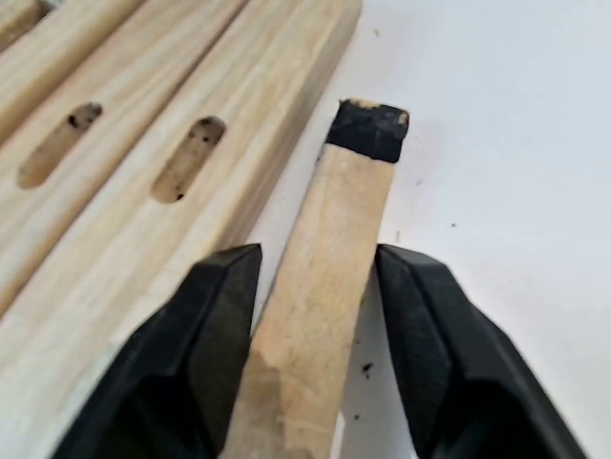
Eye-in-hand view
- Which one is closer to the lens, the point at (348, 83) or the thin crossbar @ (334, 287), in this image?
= thin crossbar @ (334, 287)
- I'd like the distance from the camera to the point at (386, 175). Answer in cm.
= 10.0
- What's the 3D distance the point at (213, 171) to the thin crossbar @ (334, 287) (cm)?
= 5.7
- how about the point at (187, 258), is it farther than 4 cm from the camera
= Yes.
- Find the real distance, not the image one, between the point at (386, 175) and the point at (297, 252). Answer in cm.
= 4.2
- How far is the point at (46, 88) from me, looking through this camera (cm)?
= 11.5
